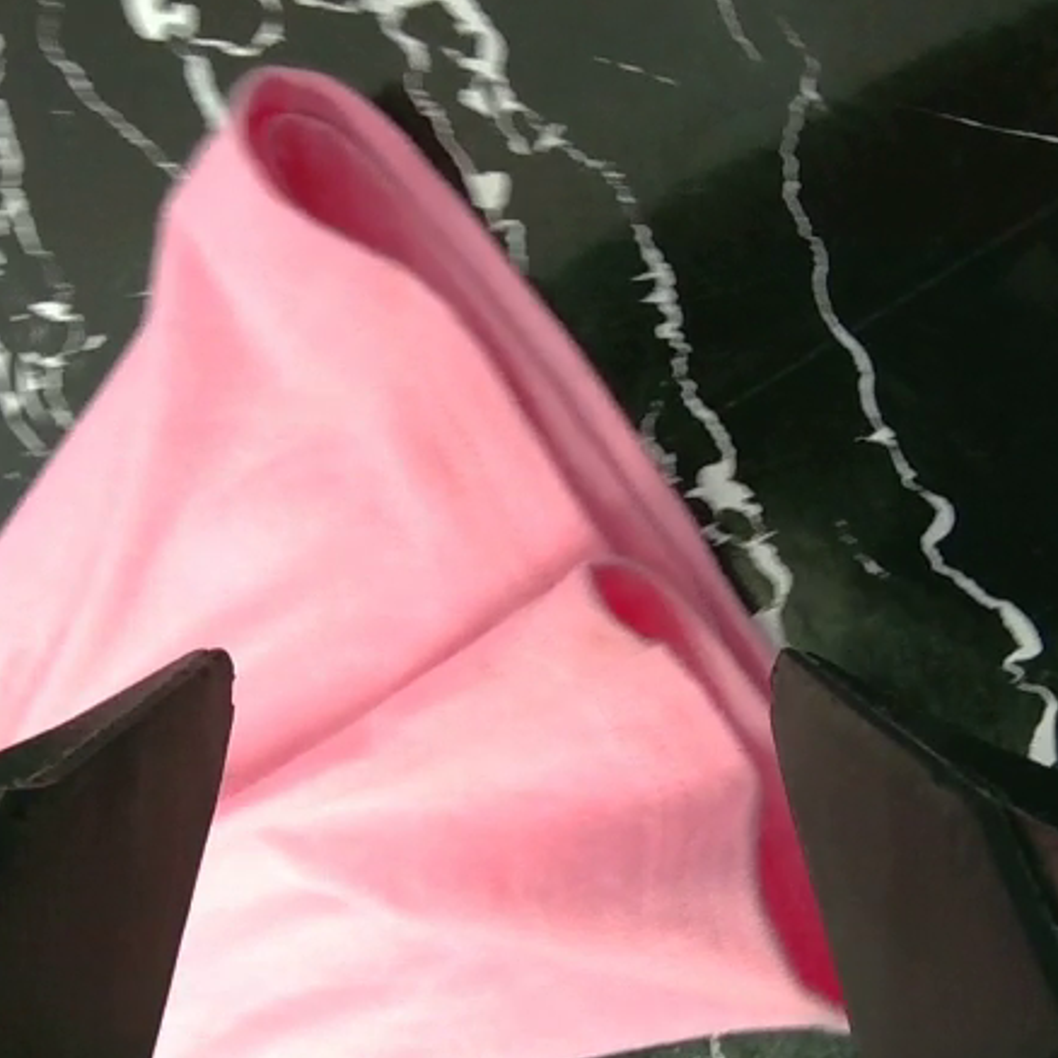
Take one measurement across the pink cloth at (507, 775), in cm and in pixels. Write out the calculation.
Actual size ≈ 21.7 cm
Edges: (50, 465), (829, 994)
Size in pixels = √((829 - 50)² + (994 - 465)²) = 942 px
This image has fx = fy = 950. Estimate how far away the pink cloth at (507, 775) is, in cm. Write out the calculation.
Depth = focal length · actual size / size in pixels = 950 · 21.7 / 942 = 21.9 cm
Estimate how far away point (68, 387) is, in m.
0.252
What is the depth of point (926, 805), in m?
0.095
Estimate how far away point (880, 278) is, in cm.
14.5
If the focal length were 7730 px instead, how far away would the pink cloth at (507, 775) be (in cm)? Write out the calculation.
Depth = focal length · actual size / size in pixels = 7730 · 21.7 / 942 = 178.1 cm
